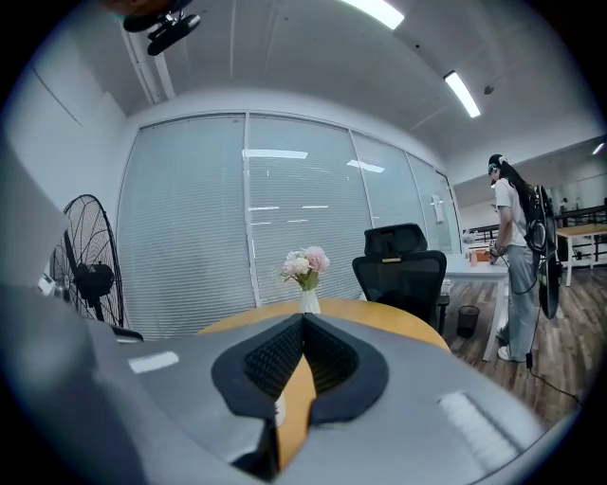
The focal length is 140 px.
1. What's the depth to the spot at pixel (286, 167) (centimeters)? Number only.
108
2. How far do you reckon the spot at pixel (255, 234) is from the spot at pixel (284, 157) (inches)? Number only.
27
